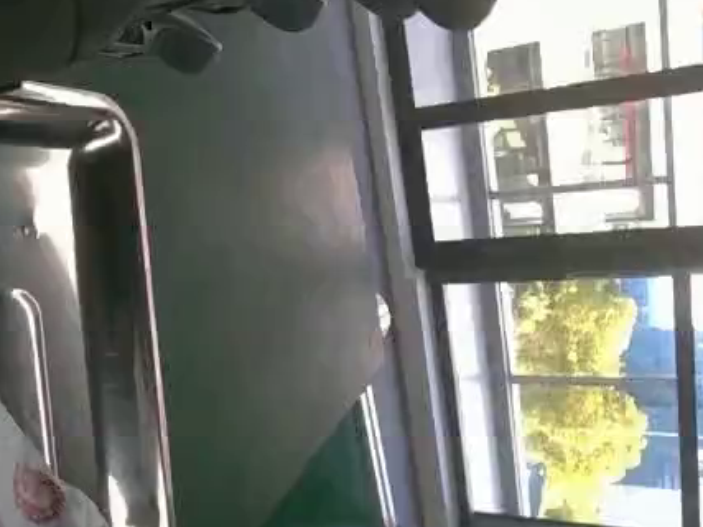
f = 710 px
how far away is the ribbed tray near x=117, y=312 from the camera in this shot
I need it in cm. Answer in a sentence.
The estimated depth of the ribbed tray near x=117, y=312 from the camera is 23.2cm.
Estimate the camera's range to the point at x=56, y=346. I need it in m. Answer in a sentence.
The point at x=56, y=346 lies at roughly 0.215m from the camera.
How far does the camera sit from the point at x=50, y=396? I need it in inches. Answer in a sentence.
Measured from the camera, the point at x=50, y=396 is 8.3in away.
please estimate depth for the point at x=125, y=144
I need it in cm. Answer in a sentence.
The estimated depth of the point at x=125, y=144 from the camera is 23.8cm.
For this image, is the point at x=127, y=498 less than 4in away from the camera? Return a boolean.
false
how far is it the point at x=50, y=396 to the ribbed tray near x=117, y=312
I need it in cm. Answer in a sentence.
A straight line from the point at x=50, y=396 to the ribbed tray near x=117, y=312 would be 3.6cm long.
